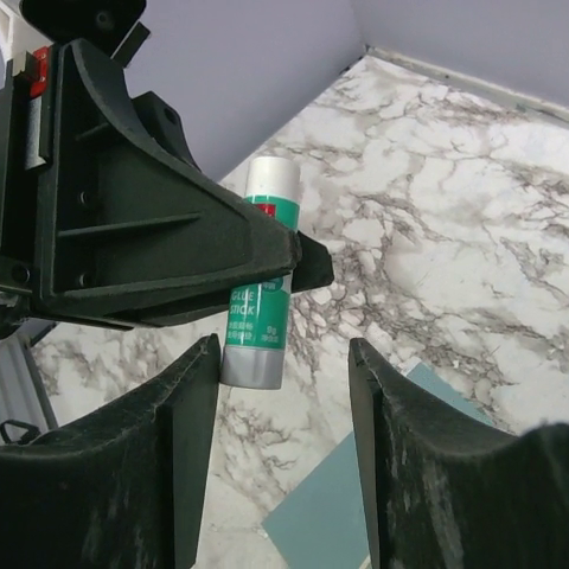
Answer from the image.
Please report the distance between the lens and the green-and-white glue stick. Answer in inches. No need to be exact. 6 inches
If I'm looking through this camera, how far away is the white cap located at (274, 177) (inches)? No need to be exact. 6 inches
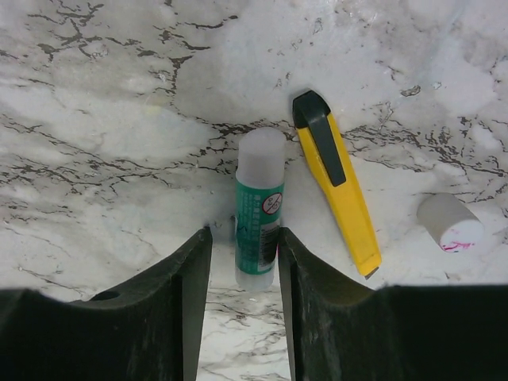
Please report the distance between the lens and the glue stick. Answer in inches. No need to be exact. 5 inches
